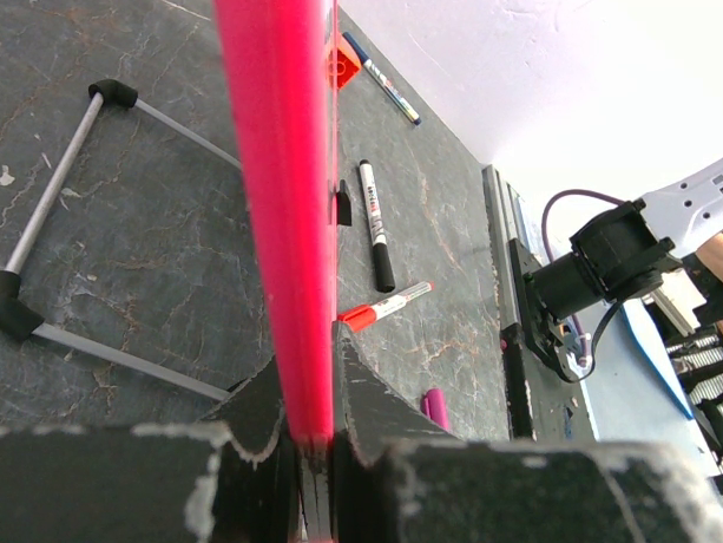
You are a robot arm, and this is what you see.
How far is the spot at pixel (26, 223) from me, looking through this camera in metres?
0.190 m

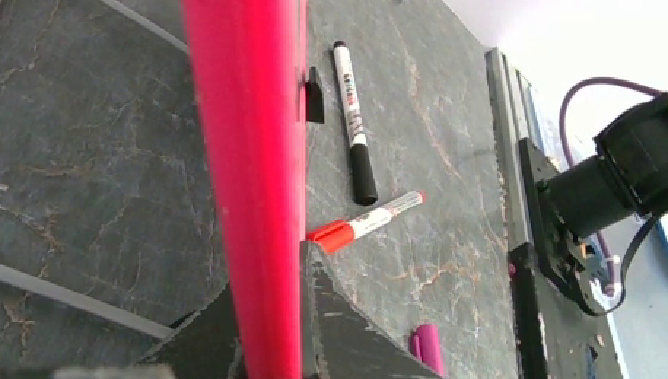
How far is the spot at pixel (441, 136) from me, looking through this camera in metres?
0.522 m

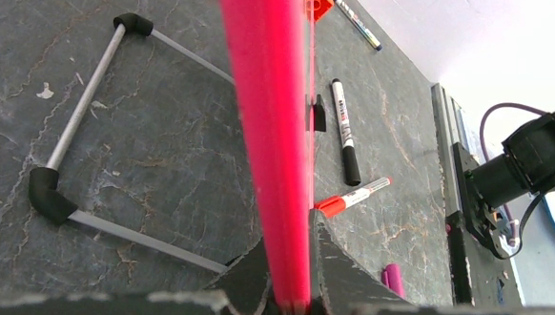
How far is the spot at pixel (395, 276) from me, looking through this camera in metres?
0.322 m

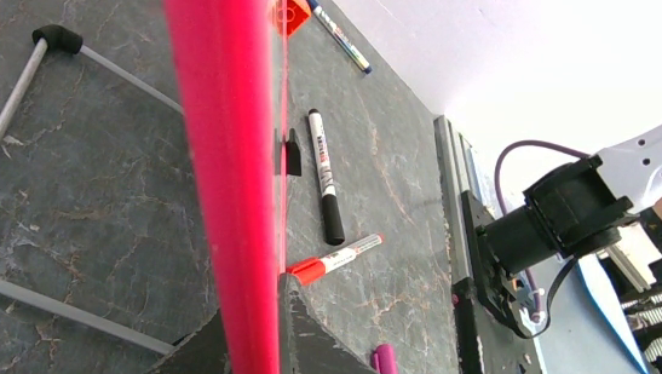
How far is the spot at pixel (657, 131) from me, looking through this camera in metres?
0.498 m

